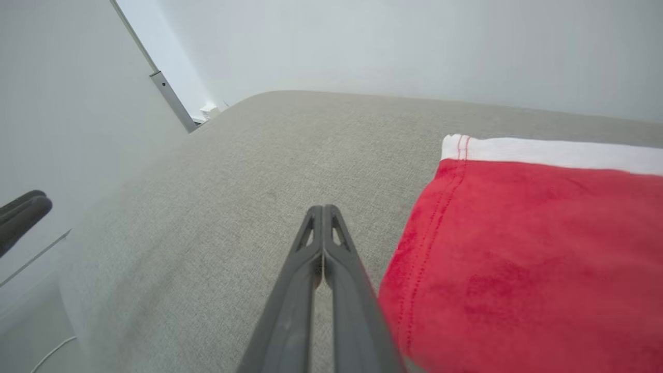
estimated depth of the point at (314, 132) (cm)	33.7
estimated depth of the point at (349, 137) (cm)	30.6
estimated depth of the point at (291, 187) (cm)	26.8
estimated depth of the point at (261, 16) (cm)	62.8
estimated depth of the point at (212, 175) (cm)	33.3
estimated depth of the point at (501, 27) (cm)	38.7
